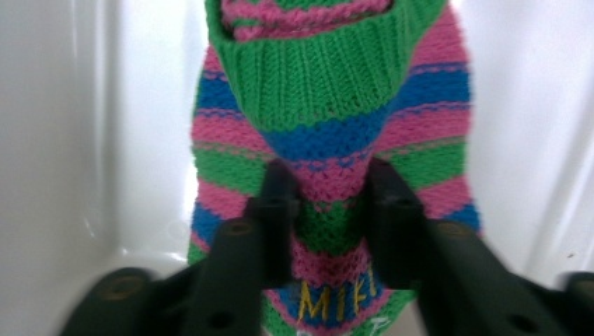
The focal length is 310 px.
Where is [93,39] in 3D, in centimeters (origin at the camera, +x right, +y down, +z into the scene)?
(-8.9, -5.6, 13.2)

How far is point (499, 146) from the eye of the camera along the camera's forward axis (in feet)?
0.465

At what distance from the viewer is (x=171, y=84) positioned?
0.138m

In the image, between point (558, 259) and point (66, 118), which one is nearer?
point (66, 118)

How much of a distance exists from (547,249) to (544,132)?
61mm

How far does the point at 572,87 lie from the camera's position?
134mm

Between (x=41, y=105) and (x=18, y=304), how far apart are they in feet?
0.273

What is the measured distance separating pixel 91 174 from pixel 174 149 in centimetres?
4.2

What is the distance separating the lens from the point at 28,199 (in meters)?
0.122

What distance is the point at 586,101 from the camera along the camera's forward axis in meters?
0.136

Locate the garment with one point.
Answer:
(329, 140)

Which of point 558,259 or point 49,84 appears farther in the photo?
point 558,259

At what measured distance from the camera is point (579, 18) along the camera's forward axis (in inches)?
5.02

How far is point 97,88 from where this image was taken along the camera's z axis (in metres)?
0.138

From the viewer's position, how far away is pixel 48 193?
0.427 ft

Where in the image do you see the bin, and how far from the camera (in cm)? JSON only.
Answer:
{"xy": [90, 140], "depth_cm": 14.2}

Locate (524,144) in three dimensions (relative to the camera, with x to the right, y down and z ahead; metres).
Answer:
(0.107, -0.011, 0.141)

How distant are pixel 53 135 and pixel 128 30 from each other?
5.5cm
